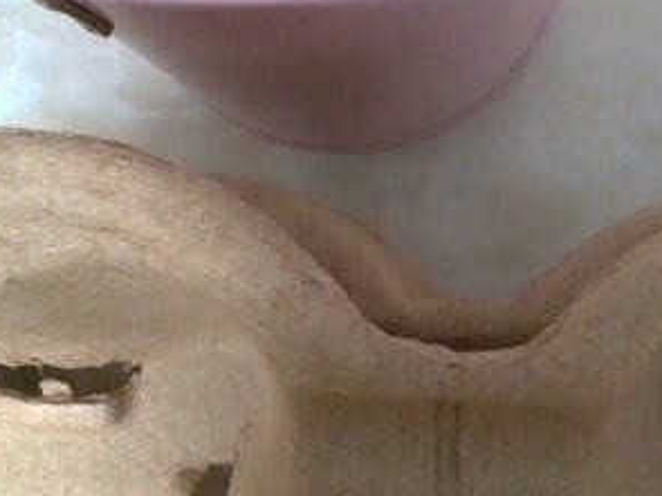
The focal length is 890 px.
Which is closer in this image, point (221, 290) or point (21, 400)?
point (221, 290)

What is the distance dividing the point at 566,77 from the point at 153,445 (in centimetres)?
12.9

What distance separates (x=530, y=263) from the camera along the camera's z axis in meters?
0.20

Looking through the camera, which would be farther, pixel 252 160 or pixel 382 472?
pixel 252 160

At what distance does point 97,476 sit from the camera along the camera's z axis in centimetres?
13.0

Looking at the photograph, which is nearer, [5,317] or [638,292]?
[638,292]

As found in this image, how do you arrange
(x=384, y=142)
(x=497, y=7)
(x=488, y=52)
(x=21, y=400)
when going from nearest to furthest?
(x=21, y=400) < (x=497, y=7) < (x=488, y=52) < (x=384, y=142)

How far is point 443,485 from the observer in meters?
0.08

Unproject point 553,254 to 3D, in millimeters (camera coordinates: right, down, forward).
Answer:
(52, 2, 201)

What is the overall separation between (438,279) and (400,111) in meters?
0.04

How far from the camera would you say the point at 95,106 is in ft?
0.73

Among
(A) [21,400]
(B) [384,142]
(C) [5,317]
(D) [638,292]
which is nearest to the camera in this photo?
(D) [638,292]

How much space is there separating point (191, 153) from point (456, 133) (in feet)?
0.21

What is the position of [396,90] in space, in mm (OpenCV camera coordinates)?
(12, -29, 165)

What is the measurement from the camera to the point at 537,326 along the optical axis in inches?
3.36

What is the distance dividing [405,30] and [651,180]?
0.298 ft

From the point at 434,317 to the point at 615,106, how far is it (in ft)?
0.44

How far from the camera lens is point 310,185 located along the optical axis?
21.2 cm

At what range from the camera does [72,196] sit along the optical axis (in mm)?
85

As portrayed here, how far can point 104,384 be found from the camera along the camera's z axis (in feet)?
0.43

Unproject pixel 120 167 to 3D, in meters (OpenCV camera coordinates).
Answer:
(-0.019, -0.007, 0.085)

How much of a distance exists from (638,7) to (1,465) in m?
0.16

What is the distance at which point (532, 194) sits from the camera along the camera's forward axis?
0.667ft
